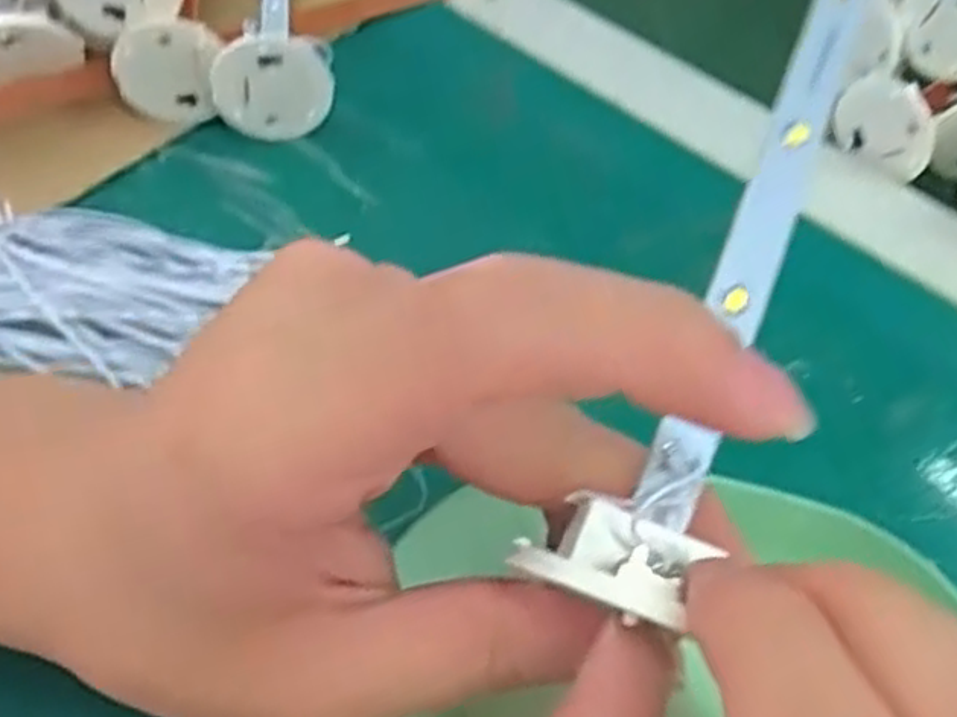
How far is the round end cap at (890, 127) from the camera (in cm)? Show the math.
Opposite edges: (838, 98), (932, 153)
Physical size ≈ 3.9 cm
Size in the image = √((932 - 838)² + (153 - 98)²) = 109 px
Focal length ≈ 970 px
Depth = focal length × physical size / size in the image = 970 × 3.9 / 109 = 34.7 cm
